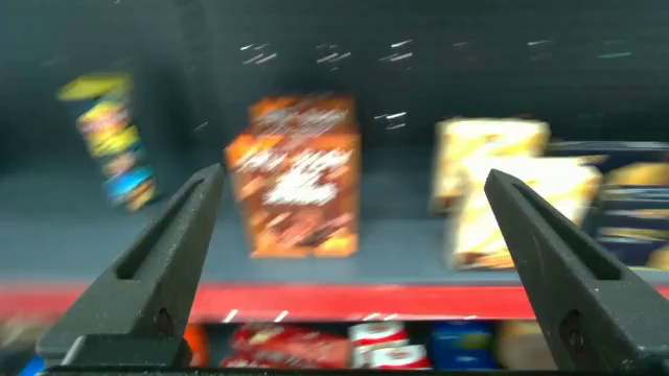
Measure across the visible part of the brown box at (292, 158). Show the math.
Physical size ≈ 22.4 cm
Endpoints: (292, 97), (292, 256)
Size in pixels = 256 − 97 = 159 px
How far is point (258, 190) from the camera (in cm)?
41.2
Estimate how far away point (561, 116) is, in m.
0.572
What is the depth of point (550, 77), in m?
0.541
